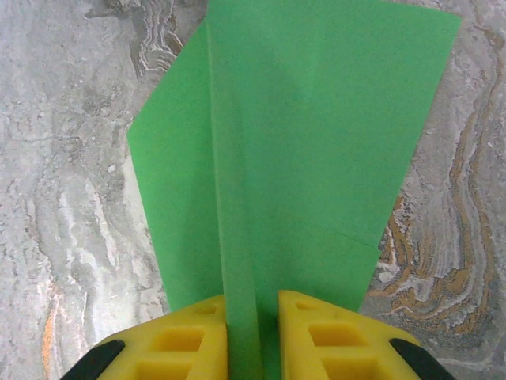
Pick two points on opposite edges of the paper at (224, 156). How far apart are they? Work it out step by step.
Physical span ≈ 9.8 cm
Opposite edges: (133, 124), (390, 214)
Span in pixels = √((390 - 133)² + (214 - 124)²) = 272 px
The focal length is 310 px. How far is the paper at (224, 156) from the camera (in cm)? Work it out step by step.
Distance = focal length × physical span / span in pixels = 310 × 9.8 / 272 = 11.2 cm
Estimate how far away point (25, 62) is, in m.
0.125
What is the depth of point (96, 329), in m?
0.096
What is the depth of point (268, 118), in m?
0.114
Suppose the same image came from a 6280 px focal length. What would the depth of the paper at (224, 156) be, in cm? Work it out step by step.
Distance = focal length × physical span / span in pixels = 6280 × 9.8 / 272 = 226.3 cm
